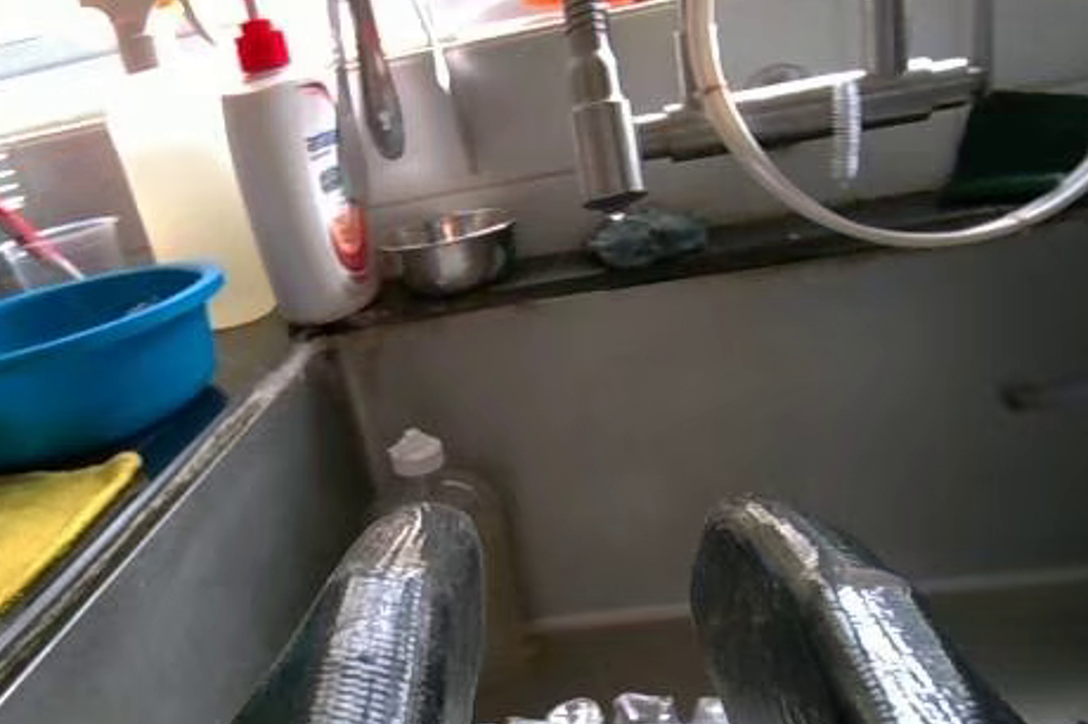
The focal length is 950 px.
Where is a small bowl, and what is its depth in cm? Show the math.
Pixel: (450, 254)
Endpoints: (399, 269), (511, 237)
Size in pixels = √((511 - 399)² + (269 - 237)²) = 116 px
Physical size ≈ 6.7 cm
Depth = focal length · physical size / size in pixels = 950 · 6.7 / 116 = 54.9 cm
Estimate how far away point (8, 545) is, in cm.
34.0
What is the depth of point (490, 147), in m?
0.561
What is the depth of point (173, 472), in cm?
38.9
